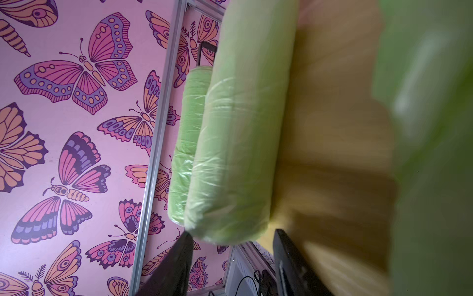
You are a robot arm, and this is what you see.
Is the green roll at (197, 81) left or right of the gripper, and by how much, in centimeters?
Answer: 3.4 centimeters to the left
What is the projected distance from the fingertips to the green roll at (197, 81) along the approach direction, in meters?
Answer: 0.105 meters
